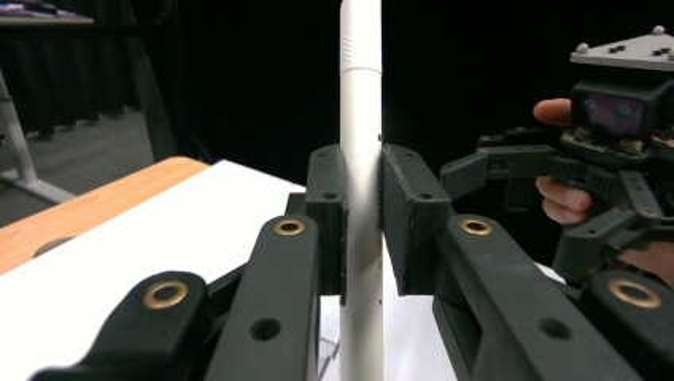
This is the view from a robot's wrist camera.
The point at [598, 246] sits 15.3 centimeters from the camera.
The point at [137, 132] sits 213.8 centimeters from the camera.
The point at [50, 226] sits 39.4 centimeters from the camera.
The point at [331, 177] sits 7.8 centimeters from the camera.
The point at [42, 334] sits 26.4 centimeters from the camera.
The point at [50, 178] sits 158.1 centimeters from the camera.
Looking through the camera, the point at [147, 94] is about 132.8 centimeters away.
